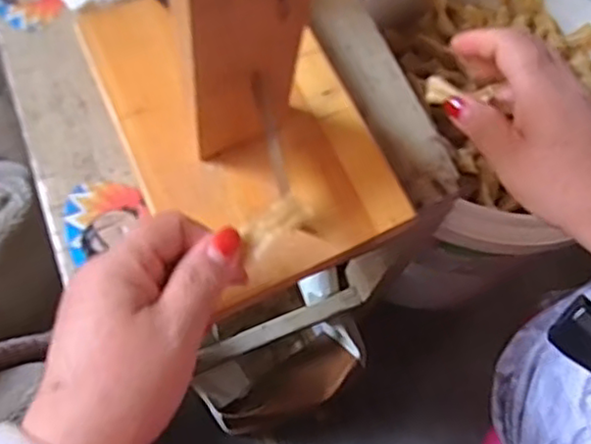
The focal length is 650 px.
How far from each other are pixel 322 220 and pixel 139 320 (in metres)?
0.15

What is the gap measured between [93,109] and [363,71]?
0.18m

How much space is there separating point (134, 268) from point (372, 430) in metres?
0.59

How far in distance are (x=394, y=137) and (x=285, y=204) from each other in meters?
0.14

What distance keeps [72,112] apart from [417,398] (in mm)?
553

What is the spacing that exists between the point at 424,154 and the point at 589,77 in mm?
317

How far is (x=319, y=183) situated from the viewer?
1.271 ft

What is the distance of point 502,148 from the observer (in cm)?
34.6

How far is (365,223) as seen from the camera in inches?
15.01

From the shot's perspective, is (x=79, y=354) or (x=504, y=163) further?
(x=504, y=163)

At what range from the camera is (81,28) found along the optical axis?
1.328ft

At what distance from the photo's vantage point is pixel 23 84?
0.41 m

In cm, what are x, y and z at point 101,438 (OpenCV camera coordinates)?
(-7.1, 7.9, 24.9)

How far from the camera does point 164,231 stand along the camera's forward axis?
294 mm

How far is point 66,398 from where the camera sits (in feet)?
0.83

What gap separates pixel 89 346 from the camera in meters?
0.26

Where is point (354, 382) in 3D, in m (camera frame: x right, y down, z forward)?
(0.071, 0.193, 0.809)

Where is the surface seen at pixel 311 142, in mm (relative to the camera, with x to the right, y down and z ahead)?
(10, -49, 396)

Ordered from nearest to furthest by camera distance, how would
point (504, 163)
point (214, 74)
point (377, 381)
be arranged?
point (214, 74)
point (504, 163)
point (377, 381)

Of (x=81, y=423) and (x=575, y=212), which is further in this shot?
(x=575, y=212)

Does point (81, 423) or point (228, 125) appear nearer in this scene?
point (81, 423)

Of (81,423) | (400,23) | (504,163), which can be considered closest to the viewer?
(81,423)

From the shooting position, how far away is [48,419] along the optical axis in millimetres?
252
